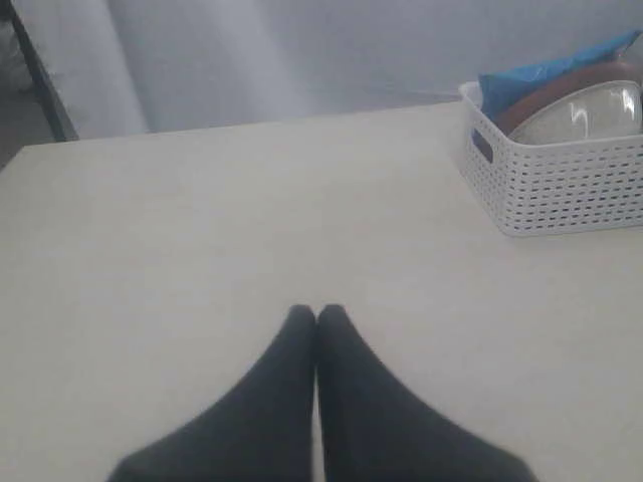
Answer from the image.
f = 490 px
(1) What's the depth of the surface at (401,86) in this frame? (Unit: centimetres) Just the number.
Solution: 93.4
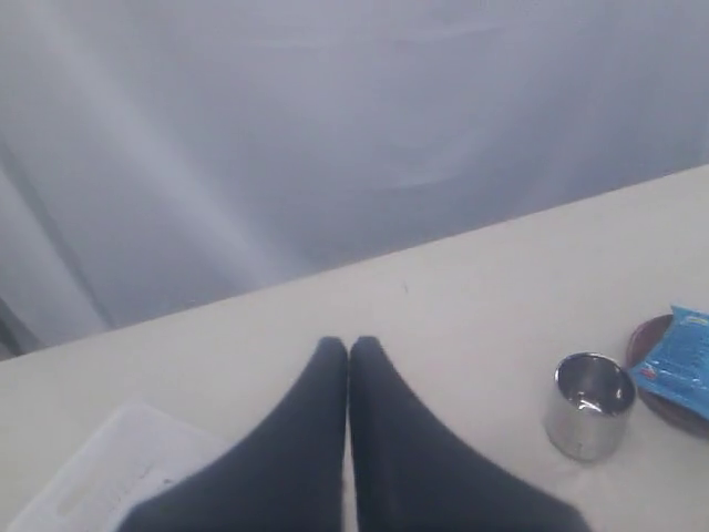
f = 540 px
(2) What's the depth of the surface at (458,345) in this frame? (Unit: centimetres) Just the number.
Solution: 62.7
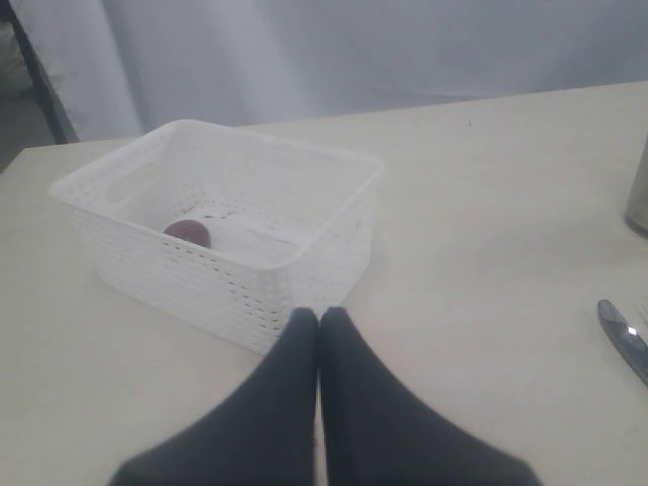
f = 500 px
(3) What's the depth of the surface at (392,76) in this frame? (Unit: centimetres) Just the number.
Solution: 94.1
